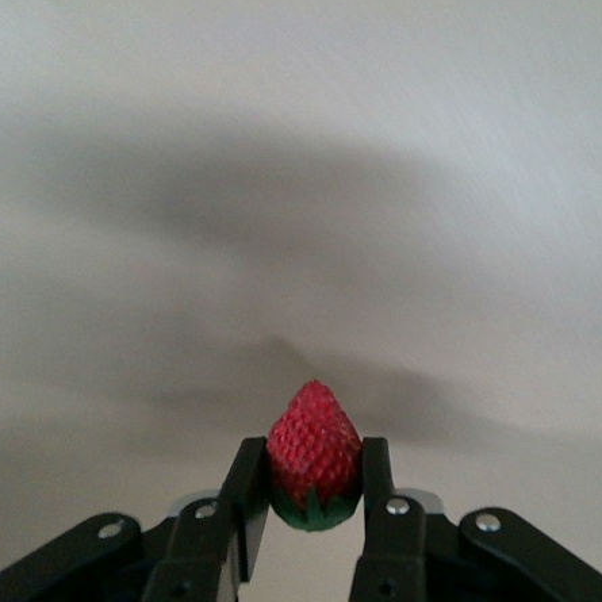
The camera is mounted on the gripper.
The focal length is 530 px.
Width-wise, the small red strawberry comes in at 2.5 cm.
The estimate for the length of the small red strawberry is 4.0 cm.
